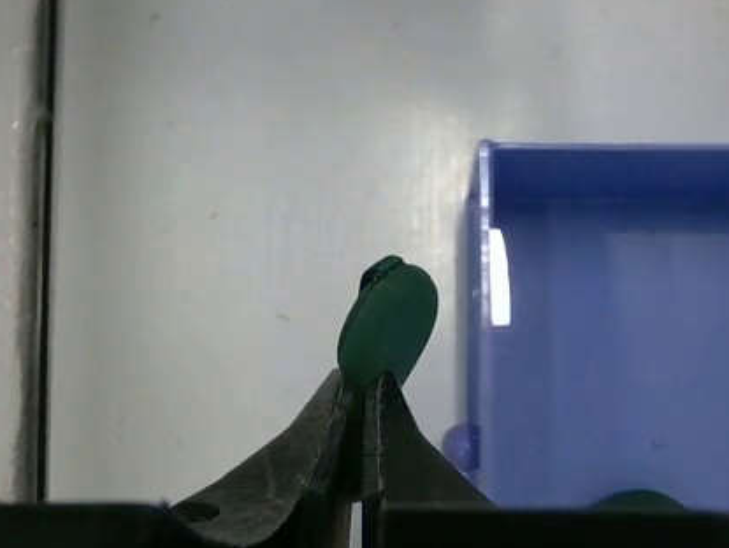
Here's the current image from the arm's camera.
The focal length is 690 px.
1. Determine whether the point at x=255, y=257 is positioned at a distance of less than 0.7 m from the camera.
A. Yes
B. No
A
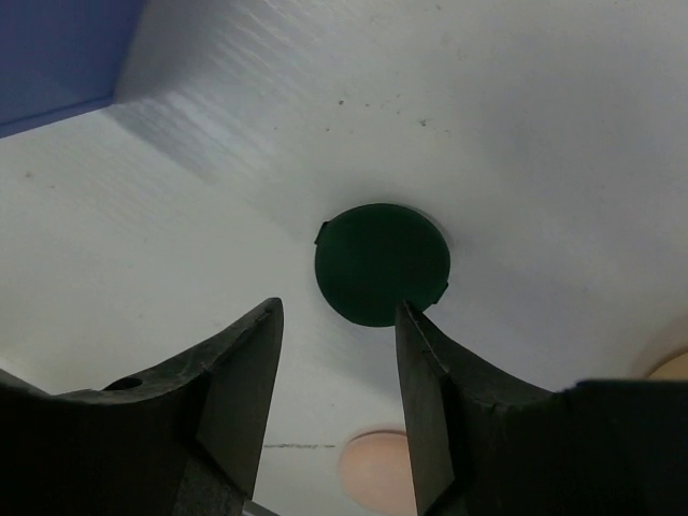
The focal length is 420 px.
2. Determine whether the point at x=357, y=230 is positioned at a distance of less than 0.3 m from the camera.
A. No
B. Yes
B
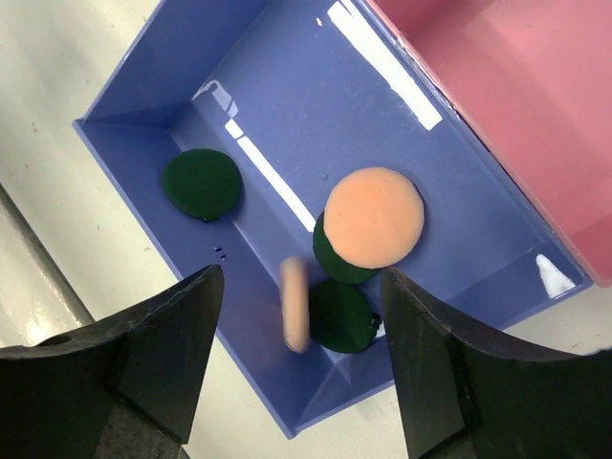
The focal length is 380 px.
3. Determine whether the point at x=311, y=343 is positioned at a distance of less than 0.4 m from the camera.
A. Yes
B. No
A
